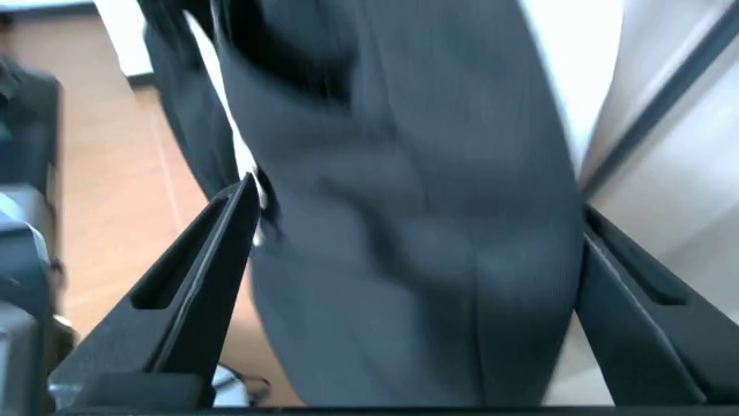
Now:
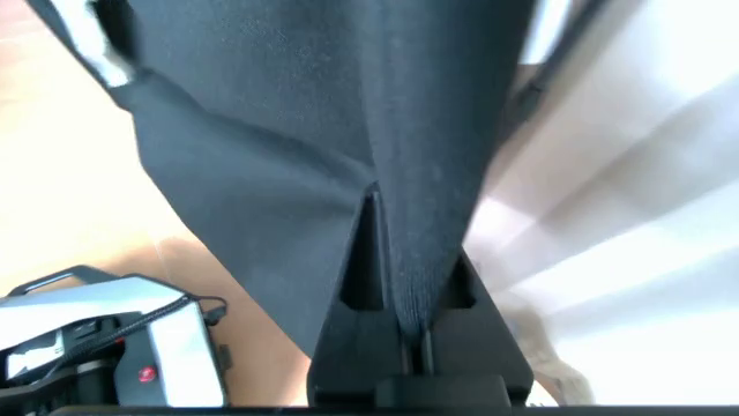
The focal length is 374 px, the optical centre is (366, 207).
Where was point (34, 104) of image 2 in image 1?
[115, 185]
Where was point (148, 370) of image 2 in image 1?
out of view
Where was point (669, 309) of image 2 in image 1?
out of view
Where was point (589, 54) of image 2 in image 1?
[612, 181]
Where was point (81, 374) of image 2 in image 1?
out of view
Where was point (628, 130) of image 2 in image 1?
[653, 246]
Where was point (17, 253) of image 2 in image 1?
[82, 320]
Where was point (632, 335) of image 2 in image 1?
out of view
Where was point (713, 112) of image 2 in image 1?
[727, 240]
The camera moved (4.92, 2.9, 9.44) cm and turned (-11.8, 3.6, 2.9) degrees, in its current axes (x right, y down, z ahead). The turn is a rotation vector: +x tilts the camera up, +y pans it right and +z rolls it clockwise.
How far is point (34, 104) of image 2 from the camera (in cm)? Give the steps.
In image 1: (115, 185)
Lens distortion: too large to triangulate
Estimated depth: about 125.2 cm
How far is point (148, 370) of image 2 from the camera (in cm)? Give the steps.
In image 1: out of view, so can't triangulate
Estimated depth: about 76.2 cm
